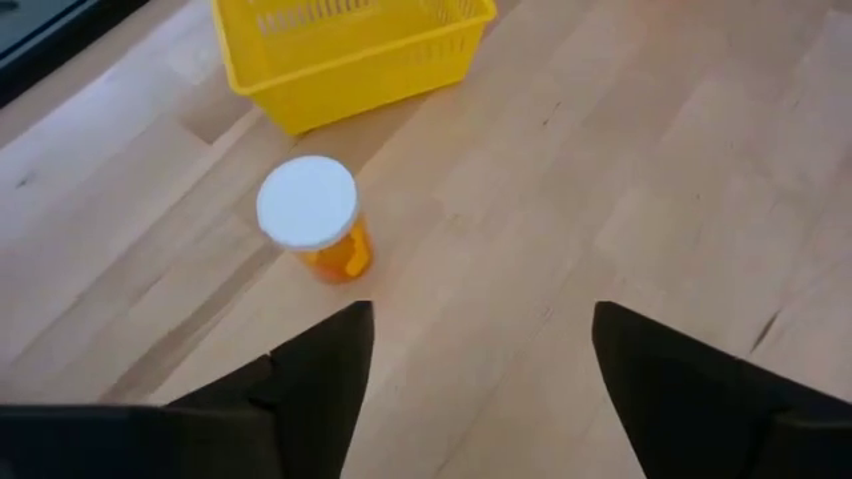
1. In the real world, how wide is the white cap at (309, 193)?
Side to side, the width of the white cap at (309, 193) is about 4.3 centimetres.
